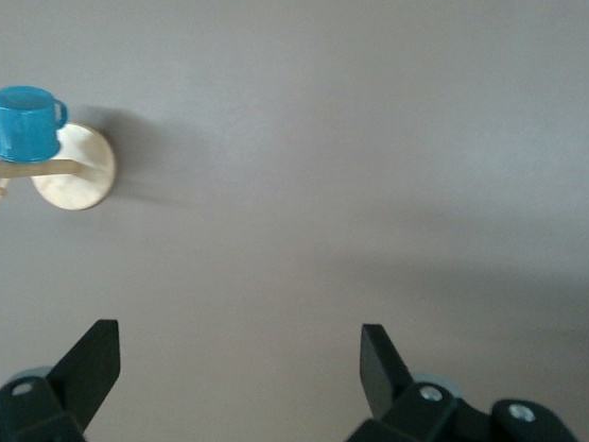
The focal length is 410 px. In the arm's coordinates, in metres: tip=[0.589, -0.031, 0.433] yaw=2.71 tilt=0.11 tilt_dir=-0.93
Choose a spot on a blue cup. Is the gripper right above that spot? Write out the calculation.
Blue cup: at (28, 115)
Where the gripper would land: (289, 223)
Gap right in the image ≈ -0.279 m
Gap up in the image ≈ 0.142 m
Image right, in the arm's axes = (cos(yaw), sin(yaw)) = (cos(2.71), sin(2.71)) = (-0.908, 0.418)
Image up, in the arm's axes = (-sin(yaw), cos(yaw)) = (-0.418, -0.908)
Move = gap right × image right + gap up × image up = -0.279 × (-0.908, 0.418) + 0.142 × (-0.418, -0.908) = (0.194, -0.246) m
Goal = tip + move = (0.589, -0.031) + (0.194, -0.246) = (0.783, -0.277) m
Length of the move = √(0.194² + (-0.246)²) = 0.313 m
Lined up (within 0.02 m)? 0.313 ≥ 0.02, so no
